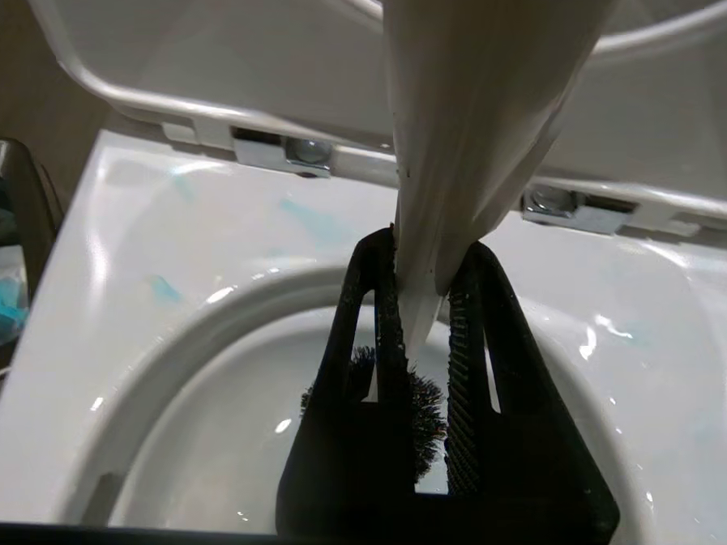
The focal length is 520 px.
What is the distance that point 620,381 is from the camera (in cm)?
28.2

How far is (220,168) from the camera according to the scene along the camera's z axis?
1.037 ft

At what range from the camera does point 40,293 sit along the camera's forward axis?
0.287 meters

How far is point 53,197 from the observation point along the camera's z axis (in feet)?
1.549

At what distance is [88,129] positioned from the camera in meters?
0.783

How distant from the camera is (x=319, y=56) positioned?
0.780 ft

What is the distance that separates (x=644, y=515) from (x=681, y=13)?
0.231 m

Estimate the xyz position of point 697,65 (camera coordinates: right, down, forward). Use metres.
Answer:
(0.134, -0.083, 0.205)

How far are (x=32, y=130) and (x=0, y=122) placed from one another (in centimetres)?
5.6

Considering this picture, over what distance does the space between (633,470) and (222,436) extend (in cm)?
25.6

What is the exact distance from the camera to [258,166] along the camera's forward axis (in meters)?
0.317

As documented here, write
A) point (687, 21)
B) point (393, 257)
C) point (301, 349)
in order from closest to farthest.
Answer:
1. point (393, 257)
2. point (687, 21)
3. point (301, 349)

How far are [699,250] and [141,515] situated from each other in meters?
0.374

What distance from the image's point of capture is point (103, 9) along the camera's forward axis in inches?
9.44

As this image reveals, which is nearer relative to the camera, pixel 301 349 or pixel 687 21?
pixel 687 21

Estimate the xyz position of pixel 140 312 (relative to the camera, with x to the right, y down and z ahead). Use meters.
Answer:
(-0.121, 0.022, 0.284)

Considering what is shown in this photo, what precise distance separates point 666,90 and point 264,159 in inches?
8.26

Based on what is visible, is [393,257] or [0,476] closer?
[393,257]

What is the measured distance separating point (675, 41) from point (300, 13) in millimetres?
149

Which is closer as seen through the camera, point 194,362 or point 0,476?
point 0,476

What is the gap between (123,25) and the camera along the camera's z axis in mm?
246

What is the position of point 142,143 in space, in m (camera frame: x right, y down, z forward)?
(-0.135, -0.079, 0.319)

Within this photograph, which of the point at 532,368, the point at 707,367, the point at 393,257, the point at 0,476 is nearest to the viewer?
the point at 532,368
